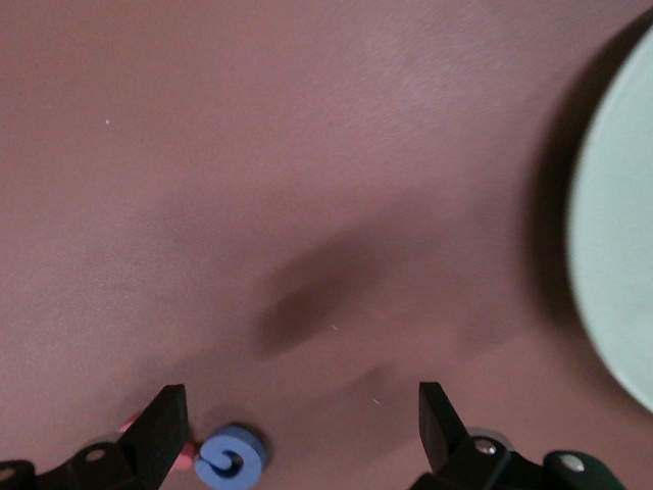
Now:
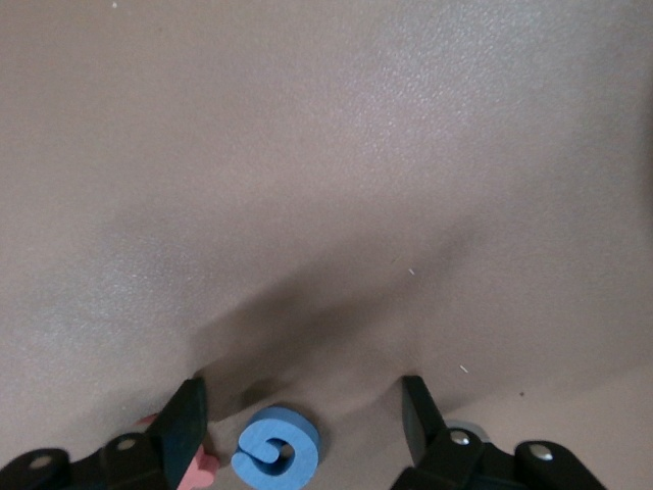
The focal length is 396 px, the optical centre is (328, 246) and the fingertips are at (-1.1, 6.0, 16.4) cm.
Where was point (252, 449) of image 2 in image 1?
[211, 458]
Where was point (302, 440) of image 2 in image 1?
[250, 453]
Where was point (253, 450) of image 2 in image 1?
[212, 459]
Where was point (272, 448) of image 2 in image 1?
[226, 458]
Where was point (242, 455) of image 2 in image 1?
[203, 463]
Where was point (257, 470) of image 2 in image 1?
[214, 474]
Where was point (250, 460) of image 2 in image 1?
[209, 467]
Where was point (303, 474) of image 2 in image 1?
[249, 478]
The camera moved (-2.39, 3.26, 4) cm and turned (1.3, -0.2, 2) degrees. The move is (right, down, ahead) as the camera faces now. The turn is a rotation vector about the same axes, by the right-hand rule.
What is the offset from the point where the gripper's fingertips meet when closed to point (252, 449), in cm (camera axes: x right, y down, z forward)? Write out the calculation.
Same point in image 1: (211, 458)
Lens distortion: small
Corrected for the turn = (211, 458) rotated by (-1.3, 0.2, -2) degrees = (219, 473)
Parallax in x = 219 - 252 = -33 px
Pixels from centre = 219 - 328 = -109 px
Depth = (focal length · move right - pixels from centre · move ahead) / parallax = (396 · (-2.39) - (-109) · 4) / (-33) = (-946.44 - (-436)) / (-33) = -510.44 / (-33) = 15.5 cm
Right of the camera = (x - centre x) · depth / focal length = (252 - 328) · 15.5 / 396 = -3.0 cm
Down from the camera = (y - centre y) · depth / focal length = (449 - 246) · 15.5 / 396 = 7.9 cm
From the fingertips = (right, down, depth) - fingertips = (-3.0, 7.9, 15.5) - (-1.1, 6.0, 16.4) = (-1.9, 1.9, -0.9) cm
Between the fingers? no
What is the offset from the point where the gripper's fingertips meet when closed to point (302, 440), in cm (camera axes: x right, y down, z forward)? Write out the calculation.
Same point in image 1: (250, 453)
Lens distortion: small
Corrected for the turn = (250, 453) rotated by (-1.3, 0.2, -2) degrees = (258, 467)
Parallax in x = 258 - 302 = -44 px
Pixels from centre = 258 - 328 = -70 px
Depth = (focal length · move right - pixels from centre · move ahead) / parallax = (396 · (-2.39) - (-70) · 4) / (-44) = (-946.44 - (-280)) / (-44) = -666.44 / (-44) = 15.1 cm
Right of the camera = (x - centre x) · depth / focal length = (302 - 328) · 15.1 / 396 = -1.0 cm
Down from the camera = (y - centre y) · depth / focal length = (440 - 246) · 15.1 / 396 = 7.4 cm
From the fingertips = (right, down, depth) - fingertips = (-1.0, 7.4, 15.1) - (-1.1, 6.0, 16.4) = (0.1, 1.4, -1.3) cm
Between the fingers? maybe
